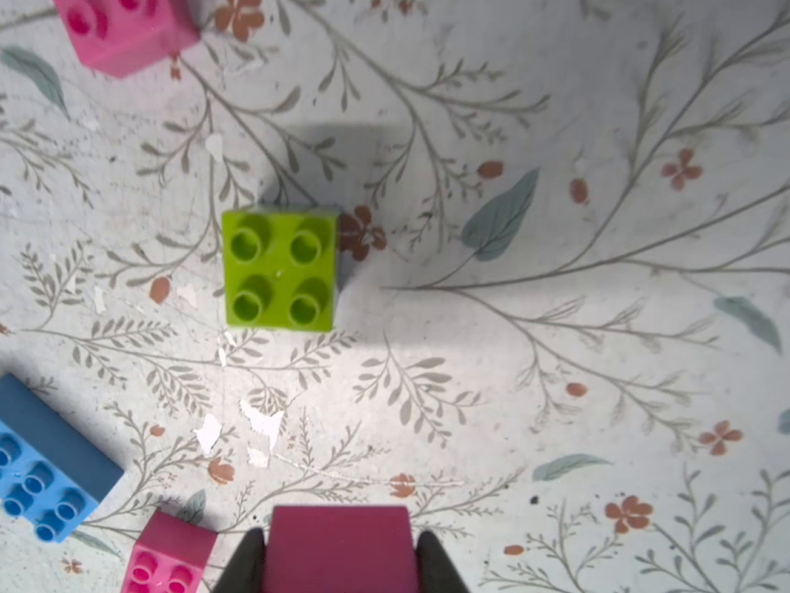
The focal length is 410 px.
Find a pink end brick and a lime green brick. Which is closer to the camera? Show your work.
Pink end brick: at (175, 546), depth ≈ 18.1 cm
Lime green brick: at (280, 247), depth ≈ 11.3 cm
Depths: 11.3 < 18.1
Answer: lime green brick
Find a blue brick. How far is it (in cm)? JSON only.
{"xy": [25, 457], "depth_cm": 16.5}
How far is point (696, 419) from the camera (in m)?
0.163
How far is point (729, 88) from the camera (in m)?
0.129
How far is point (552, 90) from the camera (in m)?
0.132
